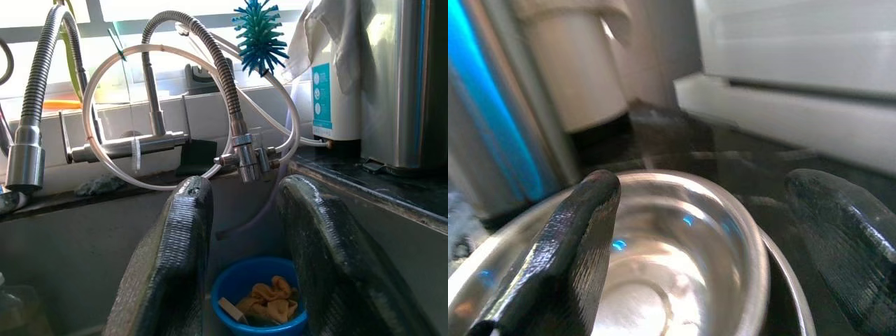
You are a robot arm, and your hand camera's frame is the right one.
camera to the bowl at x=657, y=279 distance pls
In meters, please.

0.166 meters from the camera.

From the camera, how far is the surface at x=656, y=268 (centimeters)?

Roughly 17.0 centimeters from the viewpoint.

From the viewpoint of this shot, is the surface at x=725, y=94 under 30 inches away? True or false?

True

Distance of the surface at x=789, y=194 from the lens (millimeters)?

About 98 millimeters.

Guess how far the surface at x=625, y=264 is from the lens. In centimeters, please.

Maybe 17.7 centimeters.

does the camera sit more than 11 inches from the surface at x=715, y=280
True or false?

False

